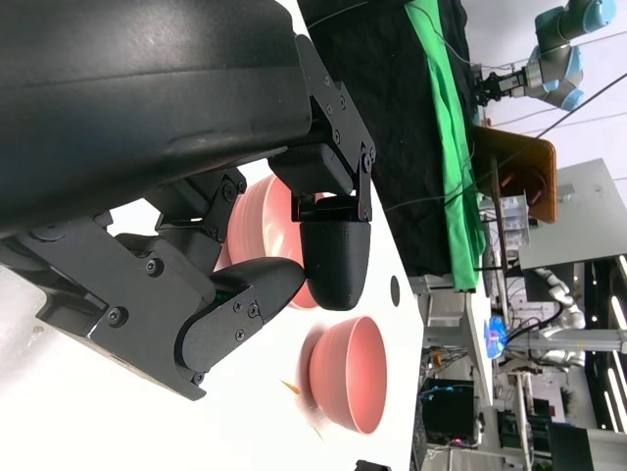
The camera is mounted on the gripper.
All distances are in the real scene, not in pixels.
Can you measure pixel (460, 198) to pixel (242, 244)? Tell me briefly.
Looks like 776 millimeters.
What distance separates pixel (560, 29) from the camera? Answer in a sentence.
That's 1052 millimeters.
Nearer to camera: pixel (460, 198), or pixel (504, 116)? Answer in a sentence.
Pixel (460, 198) is nearer the lens.
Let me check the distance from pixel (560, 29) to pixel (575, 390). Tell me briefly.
Looks like 3428 millimeters.
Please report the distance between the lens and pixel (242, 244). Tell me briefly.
Depth: 317 millimeters.
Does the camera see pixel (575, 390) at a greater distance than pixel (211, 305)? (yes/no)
yes
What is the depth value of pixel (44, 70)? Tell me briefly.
50 millimeters or so.
